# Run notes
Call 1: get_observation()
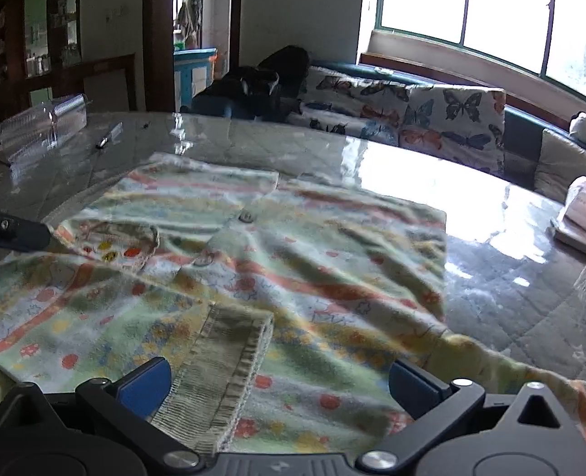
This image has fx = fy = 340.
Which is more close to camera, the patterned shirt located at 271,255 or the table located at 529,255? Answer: The patterned shirt.
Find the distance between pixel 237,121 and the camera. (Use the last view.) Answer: 57.3 cm.
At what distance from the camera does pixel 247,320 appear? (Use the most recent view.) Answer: 18.0 cm.
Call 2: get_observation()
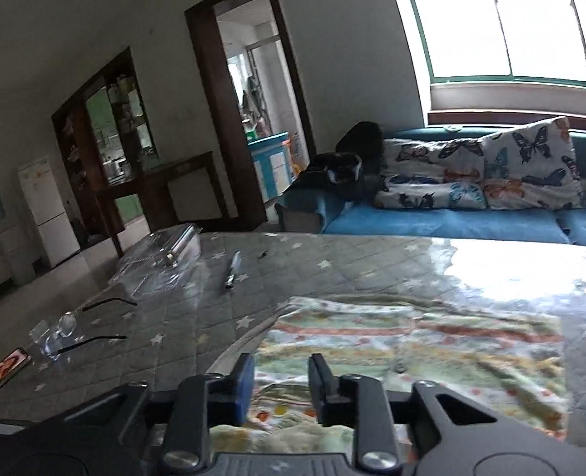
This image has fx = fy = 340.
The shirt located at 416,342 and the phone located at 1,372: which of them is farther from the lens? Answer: The phone.
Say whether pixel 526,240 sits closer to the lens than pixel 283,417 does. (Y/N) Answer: N.
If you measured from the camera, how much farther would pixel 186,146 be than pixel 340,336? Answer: 256.2 cm.
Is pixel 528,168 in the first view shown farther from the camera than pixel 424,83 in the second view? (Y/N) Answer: N.
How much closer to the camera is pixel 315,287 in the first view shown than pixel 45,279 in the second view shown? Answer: 316.5 cm.
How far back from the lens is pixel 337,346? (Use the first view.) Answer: 17.7 cm.
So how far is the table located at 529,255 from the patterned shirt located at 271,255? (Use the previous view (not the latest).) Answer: 26.6 cm.
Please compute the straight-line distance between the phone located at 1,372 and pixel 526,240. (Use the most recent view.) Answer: 167.0 cm.
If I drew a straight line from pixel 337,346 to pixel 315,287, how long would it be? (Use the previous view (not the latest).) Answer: 5.4 cm.
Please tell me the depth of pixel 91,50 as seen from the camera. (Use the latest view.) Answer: 303.7 cm.
